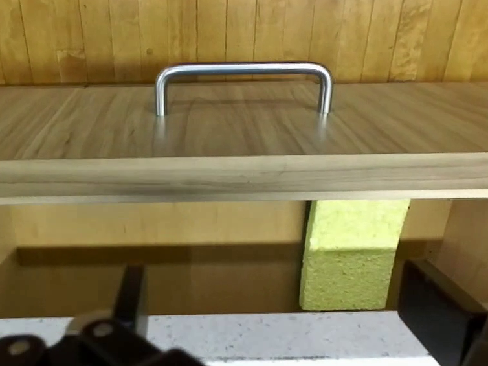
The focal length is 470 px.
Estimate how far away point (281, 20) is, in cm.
94.6
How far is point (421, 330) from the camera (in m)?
0.146
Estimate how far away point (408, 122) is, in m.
0.275
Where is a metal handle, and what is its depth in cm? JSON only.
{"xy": [323, 70], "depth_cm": 28.1}
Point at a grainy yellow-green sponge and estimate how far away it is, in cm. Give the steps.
Pixel: (354, 227)
Opposite edges: (305, 251), (394, 257)
Size in pixels = sqrt((394 - 305)^2 + (257 - 251)^2) = 89 px
Physical size: about 7.0 cm
Distance from the camera = focal length * physical size / size in pixels = 470 * 7.0 / 89 = 37.0 cm
